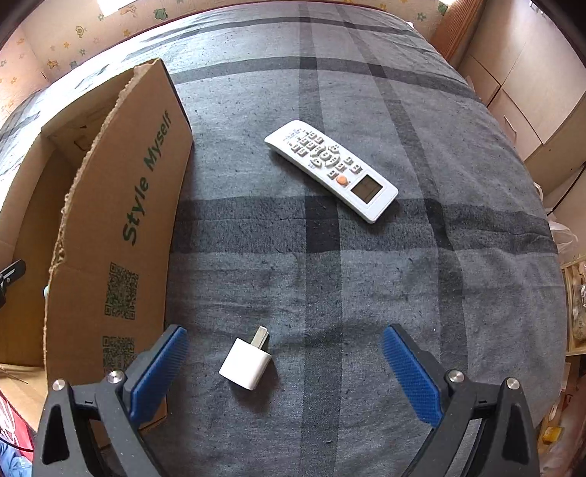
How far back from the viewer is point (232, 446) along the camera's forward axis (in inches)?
4.86

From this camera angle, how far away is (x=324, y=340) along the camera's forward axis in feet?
0.528

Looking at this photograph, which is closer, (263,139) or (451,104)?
(263,139)

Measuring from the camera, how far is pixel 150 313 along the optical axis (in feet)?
0.475

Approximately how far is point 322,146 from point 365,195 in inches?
2.48

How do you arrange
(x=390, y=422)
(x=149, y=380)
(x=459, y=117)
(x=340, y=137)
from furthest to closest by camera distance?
(x=459, y=117)
(x=340, y=137)
(x=390, y=422)
(x=149, y=380)

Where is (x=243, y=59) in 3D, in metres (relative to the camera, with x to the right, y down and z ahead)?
(-0.083, -0.319, 0.323)

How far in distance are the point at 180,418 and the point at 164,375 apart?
0.109 metres

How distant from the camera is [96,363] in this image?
0.080 metres

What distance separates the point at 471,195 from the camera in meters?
0.207

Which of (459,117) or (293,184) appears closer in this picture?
(293,184)

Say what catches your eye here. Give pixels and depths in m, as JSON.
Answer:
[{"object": "white remote", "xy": [331, 168], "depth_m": 0.205}, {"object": "small white USB adapter", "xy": [247, 361], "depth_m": 0.139}]

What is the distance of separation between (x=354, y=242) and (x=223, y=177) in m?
0.137

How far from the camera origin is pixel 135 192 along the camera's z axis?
137mm

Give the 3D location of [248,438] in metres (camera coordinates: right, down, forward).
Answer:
(-0.033, 0.149, 0.128)

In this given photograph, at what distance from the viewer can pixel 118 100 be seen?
0.350 ft

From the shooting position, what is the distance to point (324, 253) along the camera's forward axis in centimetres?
18.7

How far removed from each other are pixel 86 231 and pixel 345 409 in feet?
0.669
